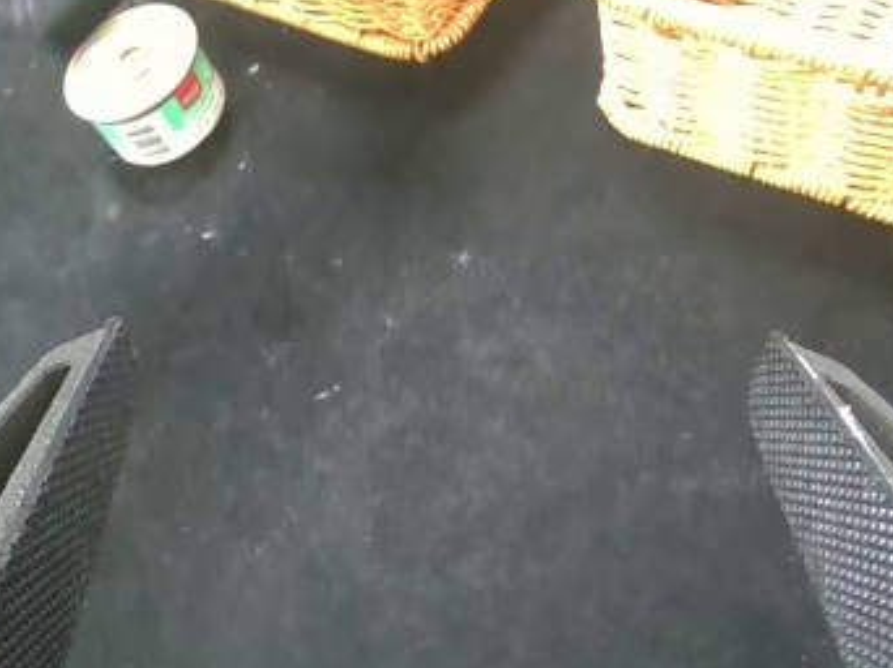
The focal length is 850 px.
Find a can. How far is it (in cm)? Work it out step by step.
Position in the image: (142, 82)
Edge pixels: (102, 131), (197, 37)
Size in pixels = √((197 - 102)² + (131 - 37)²) = 134 px
Actual size ≈ 5.9 cm
Depth = focal length × actual size / size in pixels = 850 × 5.9 / 134 = 37.4 cm
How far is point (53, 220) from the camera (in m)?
0.413
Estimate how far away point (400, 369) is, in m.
0.319
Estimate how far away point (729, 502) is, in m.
0.262
